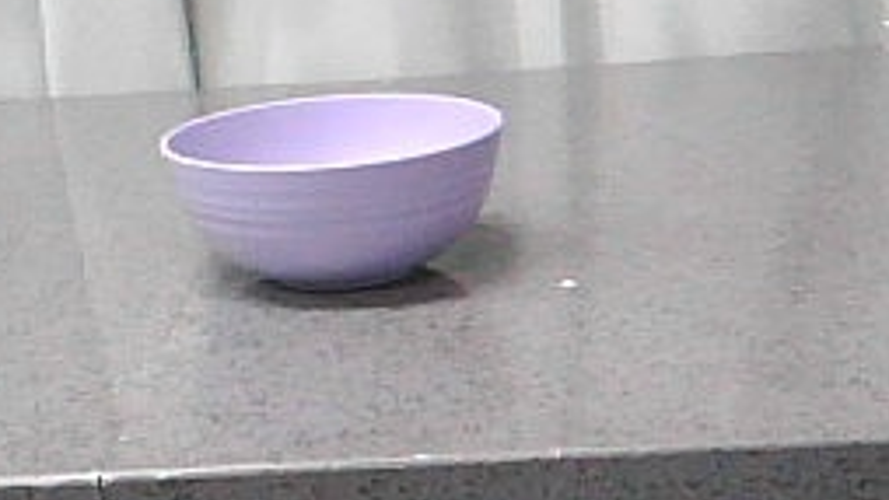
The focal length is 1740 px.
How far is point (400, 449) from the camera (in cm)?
51.4
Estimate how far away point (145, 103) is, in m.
1.062
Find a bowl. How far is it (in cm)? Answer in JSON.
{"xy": [323, 190], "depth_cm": 61.5}
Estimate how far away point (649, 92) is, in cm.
99.0
